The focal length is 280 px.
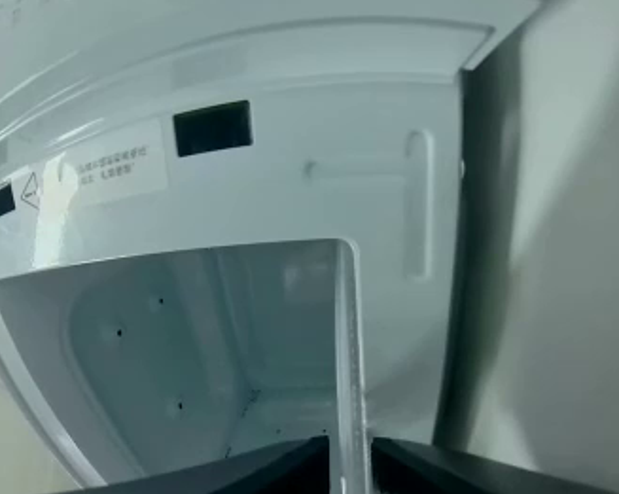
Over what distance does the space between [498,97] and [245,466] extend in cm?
14.2

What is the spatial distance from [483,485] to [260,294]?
34.3 centimetres

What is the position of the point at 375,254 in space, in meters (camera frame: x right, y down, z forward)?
(0.018, 0.002, 0.079)

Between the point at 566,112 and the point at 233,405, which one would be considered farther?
the point at 233,405

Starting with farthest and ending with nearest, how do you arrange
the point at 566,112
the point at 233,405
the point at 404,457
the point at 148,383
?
the point at 233,405
the point at 148,383
the point at 404,457
the point at 566,112

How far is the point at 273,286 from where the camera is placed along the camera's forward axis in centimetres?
36.9

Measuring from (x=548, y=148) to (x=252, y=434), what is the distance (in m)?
0.408

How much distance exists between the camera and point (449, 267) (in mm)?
78

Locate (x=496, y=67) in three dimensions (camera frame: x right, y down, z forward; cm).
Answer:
(5.9, -6.3, 7.9)

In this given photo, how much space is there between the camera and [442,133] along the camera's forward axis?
7.0cm

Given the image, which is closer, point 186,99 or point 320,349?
point 186,99

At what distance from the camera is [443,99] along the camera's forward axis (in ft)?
0.221

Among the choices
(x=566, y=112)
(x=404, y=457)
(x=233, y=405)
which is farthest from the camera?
(x=233, y=405)

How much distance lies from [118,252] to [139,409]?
0.658 ft

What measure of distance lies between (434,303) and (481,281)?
33 mm

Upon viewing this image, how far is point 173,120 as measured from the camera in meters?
0.077

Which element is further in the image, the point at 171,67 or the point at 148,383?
the point at 148,383

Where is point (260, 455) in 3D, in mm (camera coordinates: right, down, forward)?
(-18, 65, 77)

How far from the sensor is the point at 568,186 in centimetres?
5.4

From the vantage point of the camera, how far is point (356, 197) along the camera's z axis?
76 mm

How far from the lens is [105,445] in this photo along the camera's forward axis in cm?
14.8

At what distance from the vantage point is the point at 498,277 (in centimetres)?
8.7

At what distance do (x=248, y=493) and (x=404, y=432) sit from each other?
77 millimetres
